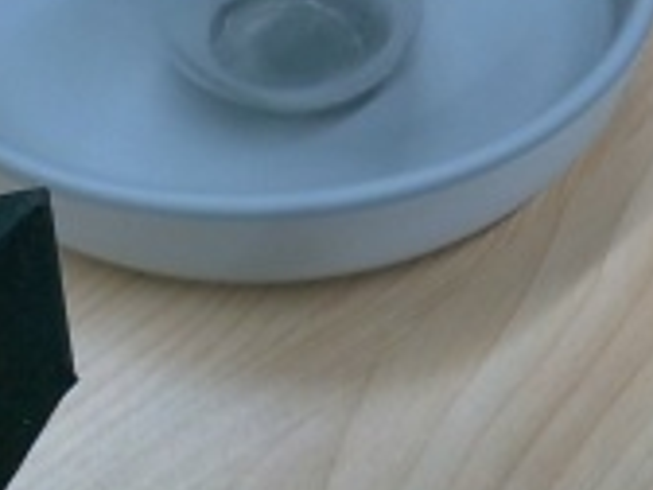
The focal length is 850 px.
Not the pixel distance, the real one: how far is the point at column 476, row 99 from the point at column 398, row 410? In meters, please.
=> 0.101 m
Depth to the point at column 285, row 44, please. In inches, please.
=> 8.5 in
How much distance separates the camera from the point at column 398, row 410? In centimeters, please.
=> 21.9 cm
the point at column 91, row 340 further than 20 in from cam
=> no
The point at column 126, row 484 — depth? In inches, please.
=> 8.3 in
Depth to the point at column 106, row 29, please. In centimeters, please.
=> 28.4 cm
